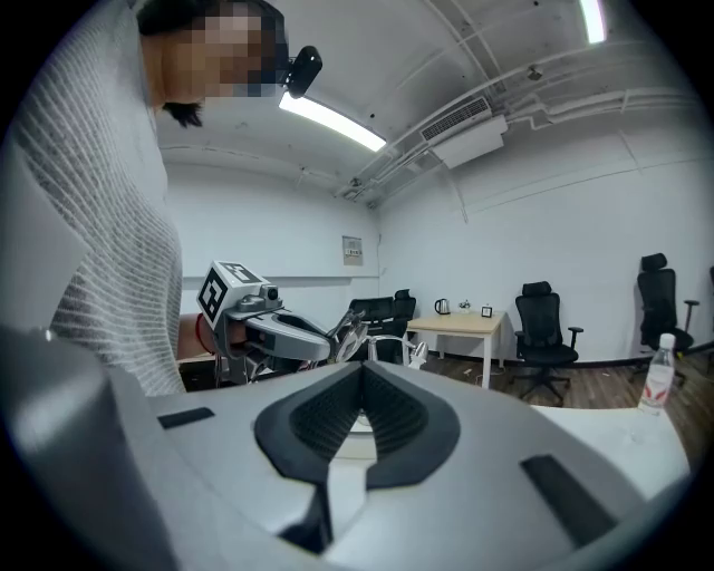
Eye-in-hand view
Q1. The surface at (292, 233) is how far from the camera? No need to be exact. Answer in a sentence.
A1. The surface at (292, 233) has a depth from the camera of 2.4 m.

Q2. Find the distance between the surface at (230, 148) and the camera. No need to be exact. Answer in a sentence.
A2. The scene depth at the surface at (230, 148) is 1.5 m.

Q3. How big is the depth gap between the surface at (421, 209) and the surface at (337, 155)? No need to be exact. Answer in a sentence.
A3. The distance from the camera to the surface at (421, 209) exceeds that to the surface at (337, 155) by 0.4 m.

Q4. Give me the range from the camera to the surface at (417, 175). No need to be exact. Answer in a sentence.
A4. The estimated depth of the surface at (417, 175) from the camera is 2.5 m.

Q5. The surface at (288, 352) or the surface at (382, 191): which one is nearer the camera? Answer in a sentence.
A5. Of the surface at (382, 191) and the surface at (288, 352), the one nearer the lens is the surface at (288, 352).

